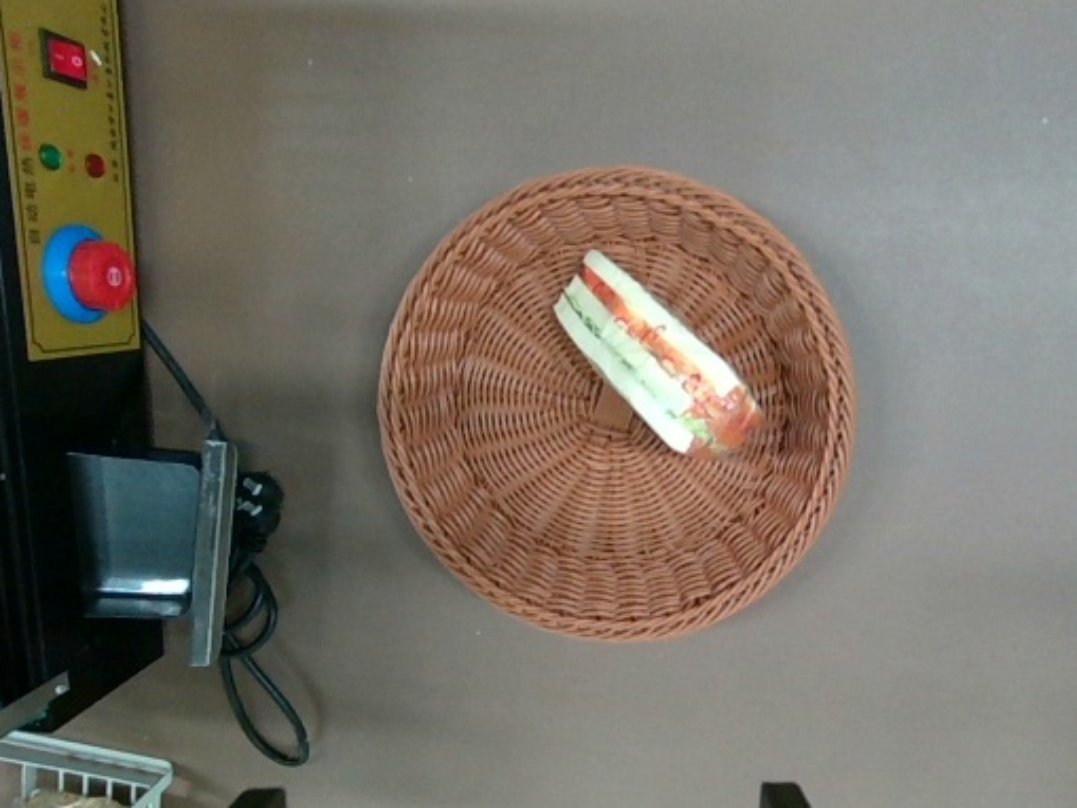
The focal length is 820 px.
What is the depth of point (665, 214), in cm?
49.1
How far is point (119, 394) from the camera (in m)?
0.547
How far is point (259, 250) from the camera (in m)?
0.556
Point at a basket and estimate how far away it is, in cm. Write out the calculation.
Position in the image: (468, 474)
Opposite edges: (386, 463), (848, 347)
Apparent size = sqrt((848 - 386)^2 + (463 - 347)^2) = 476 px
Physical size ≈ 29.6 cm
Depth = focal length * physical size / apparent size = 820 * 29.6 / 476 = 51.0 cm
